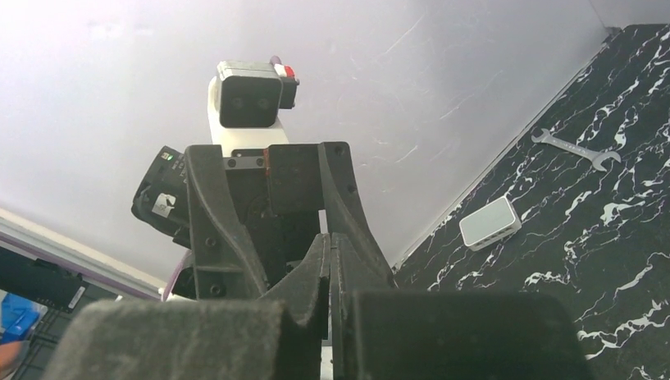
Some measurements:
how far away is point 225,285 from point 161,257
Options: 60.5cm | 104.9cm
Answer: 60.5cm
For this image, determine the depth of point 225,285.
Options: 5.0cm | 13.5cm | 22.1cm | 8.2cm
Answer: 22.1cm
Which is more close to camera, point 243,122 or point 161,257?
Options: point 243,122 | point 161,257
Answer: point 243,122
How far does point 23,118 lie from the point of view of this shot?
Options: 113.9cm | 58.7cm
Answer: 58.7cm
